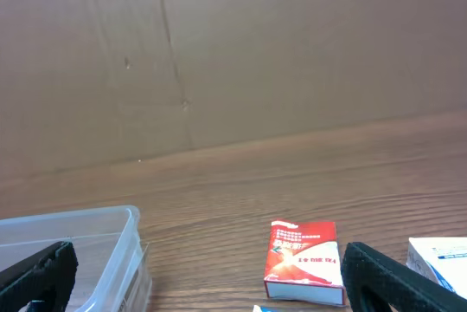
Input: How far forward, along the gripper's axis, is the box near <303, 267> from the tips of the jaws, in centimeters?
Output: 13.2
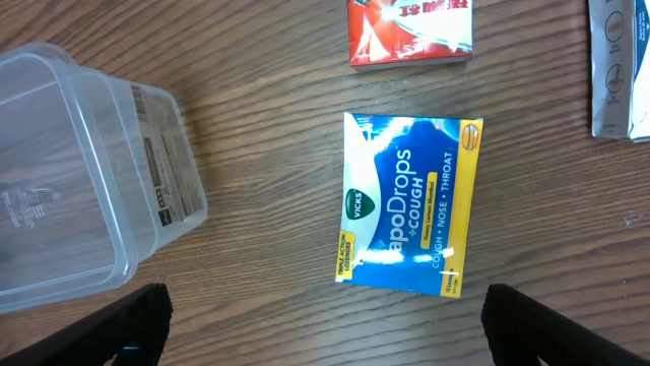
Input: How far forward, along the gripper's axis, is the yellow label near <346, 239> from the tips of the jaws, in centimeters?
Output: 10.7
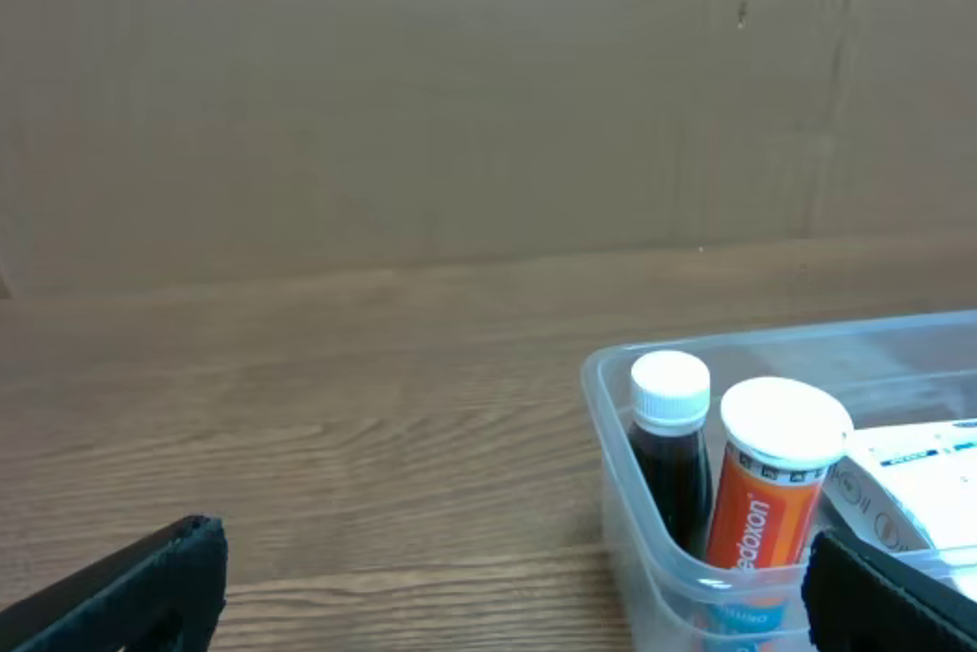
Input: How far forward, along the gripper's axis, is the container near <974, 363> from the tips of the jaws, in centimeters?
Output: 19.3
